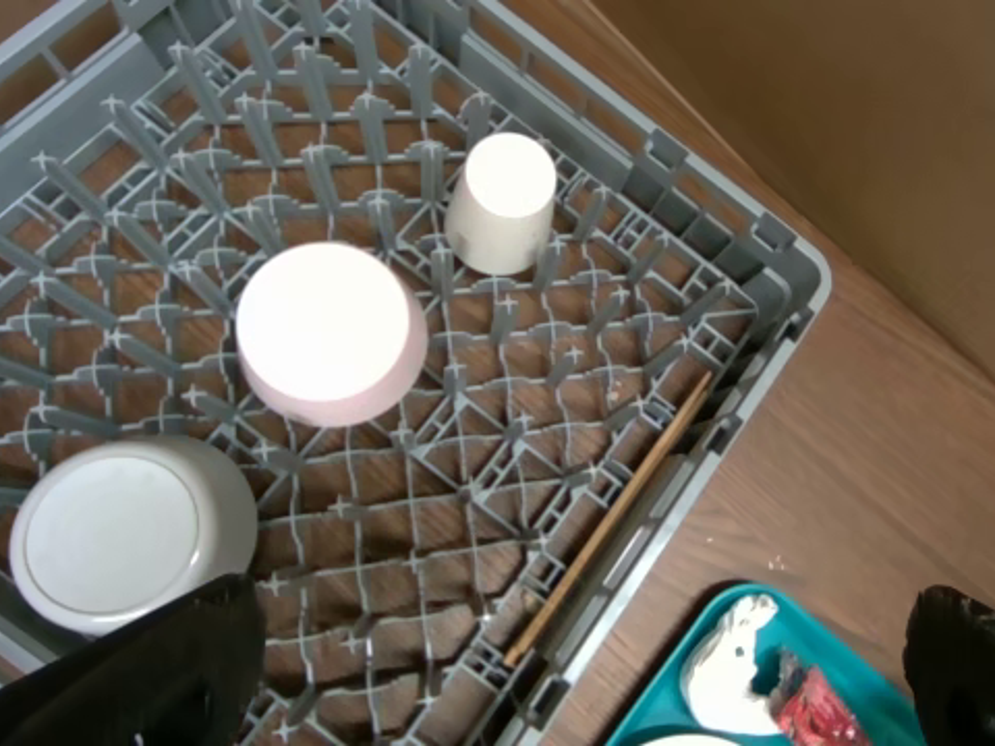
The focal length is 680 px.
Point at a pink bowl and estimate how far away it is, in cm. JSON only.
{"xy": [330, 330], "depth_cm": 39.9}
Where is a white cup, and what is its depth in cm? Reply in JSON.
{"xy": [500, 202], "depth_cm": 41.7}
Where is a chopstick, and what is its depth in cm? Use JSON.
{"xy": [614, 517], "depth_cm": 48.0}
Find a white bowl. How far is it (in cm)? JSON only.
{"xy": [127, 533], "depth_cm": 35.0}
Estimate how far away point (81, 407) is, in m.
0.440
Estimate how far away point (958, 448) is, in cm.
58.1
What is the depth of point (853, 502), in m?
0.548
